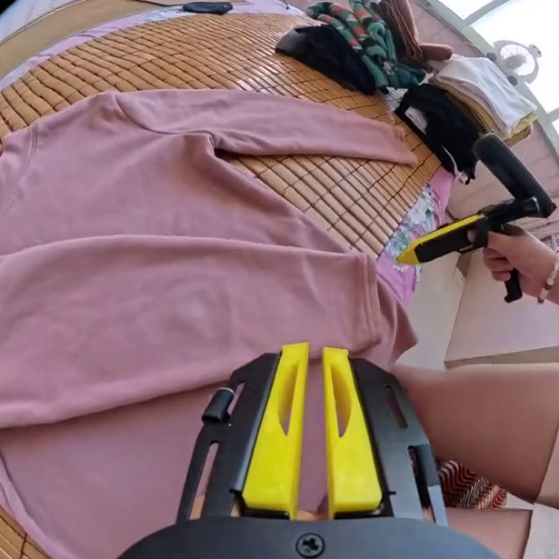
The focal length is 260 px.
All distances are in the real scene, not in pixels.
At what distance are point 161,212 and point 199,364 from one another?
151 mm

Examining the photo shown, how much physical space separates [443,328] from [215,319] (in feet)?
4.375

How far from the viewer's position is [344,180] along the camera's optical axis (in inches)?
14.51

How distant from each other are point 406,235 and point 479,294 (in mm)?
1221

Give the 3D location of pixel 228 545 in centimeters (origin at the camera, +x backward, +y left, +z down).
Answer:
(-3.4, 1.4, 5.4)

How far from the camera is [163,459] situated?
0.536 feet

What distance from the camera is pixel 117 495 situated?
13.5cm

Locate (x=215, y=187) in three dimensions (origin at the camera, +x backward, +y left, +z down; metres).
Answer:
(-0.272, 0.069, -0.100)

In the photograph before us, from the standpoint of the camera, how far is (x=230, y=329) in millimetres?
224

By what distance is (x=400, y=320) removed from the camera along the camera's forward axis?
31.0cm

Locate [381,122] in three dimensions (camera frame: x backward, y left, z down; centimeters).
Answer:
(-49.4, -20.3, -36.1)

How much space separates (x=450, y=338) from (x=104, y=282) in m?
1.487

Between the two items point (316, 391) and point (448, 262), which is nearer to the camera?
point (316, 391)

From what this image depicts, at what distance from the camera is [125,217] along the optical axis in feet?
0.747

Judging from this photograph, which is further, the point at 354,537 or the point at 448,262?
the point at 448,262

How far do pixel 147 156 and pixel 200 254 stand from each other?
13.7 cm

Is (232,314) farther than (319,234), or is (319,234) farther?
(319,234)

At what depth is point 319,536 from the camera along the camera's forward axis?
0.035 meters

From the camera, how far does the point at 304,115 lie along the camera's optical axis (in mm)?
405

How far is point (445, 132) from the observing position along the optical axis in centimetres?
51.8

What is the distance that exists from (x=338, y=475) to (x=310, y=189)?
33.2 centimetres

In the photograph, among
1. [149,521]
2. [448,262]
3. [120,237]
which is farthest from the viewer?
[448,262]

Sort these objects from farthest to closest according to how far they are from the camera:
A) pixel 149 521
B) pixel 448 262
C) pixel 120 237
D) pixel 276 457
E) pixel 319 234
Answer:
pixel 448 262 → pixel 319 234 → pixel 120 237 → pixel 149 521 → pixel 276 457
